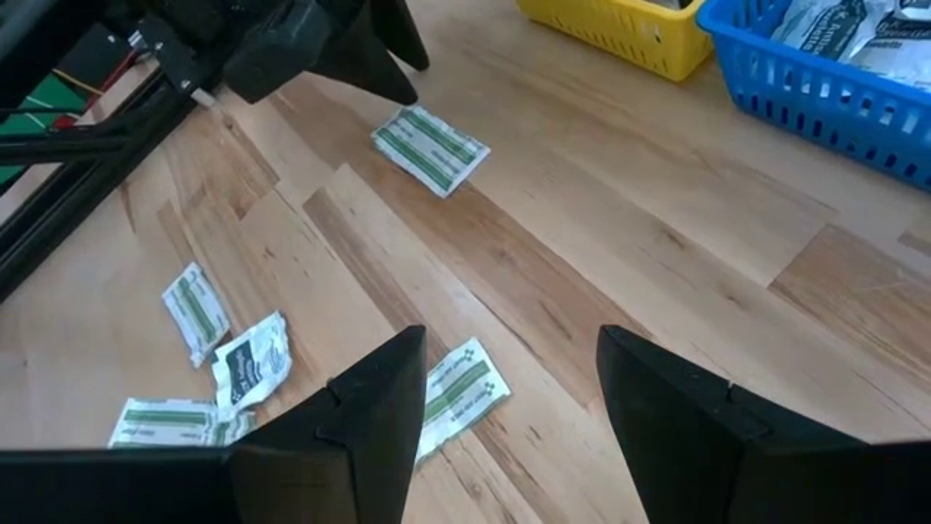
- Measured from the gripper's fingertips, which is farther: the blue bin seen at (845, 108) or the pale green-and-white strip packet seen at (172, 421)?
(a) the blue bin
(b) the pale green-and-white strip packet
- b
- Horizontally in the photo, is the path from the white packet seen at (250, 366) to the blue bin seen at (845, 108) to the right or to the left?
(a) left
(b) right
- b
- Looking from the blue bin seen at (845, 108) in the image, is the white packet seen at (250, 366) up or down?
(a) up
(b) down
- b
